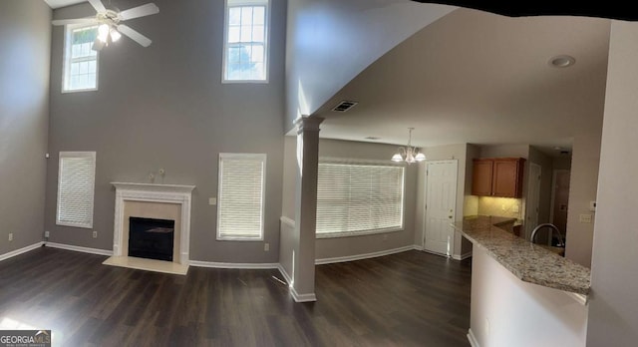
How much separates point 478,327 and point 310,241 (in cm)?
212

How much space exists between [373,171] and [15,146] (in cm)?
704

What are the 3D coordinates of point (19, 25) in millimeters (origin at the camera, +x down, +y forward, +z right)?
(-2781, 5141, -5627)

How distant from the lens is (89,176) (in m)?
5.61

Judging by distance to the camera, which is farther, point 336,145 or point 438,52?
point 336,145

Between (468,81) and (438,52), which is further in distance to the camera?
(468,81)

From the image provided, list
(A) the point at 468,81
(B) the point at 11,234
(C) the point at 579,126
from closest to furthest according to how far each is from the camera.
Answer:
1. (A) the point at 468,81
2. (C) the point at 579,126
3. (B) the point at 11,234

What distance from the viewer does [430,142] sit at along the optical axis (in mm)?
5773

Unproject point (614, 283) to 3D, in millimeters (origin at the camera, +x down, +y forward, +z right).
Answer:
(387, 960, 1037)

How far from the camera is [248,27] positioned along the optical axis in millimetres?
5445

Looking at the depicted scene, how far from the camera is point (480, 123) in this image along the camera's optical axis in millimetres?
3590

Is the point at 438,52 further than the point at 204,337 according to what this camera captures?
No

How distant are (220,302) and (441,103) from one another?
11.8 feet

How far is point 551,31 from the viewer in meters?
1.38

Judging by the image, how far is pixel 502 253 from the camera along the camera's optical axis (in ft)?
5.64

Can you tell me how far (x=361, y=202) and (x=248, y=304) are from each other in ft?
10.4

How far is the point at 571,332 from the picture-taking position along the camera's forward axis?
134cm

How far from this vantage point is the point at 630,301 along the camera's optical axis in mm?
906

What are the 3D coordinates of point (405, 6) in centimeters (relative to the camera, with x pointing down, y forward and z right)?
(-92, 151, 48)

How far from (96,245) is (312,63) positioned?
567 centimetres

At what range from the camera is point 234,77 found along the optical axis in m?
5.39

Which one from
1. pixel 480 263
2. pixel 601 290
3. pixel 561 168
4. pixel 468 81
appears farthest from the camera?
pixel 561 168

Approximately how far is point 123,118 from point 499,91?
248 inches
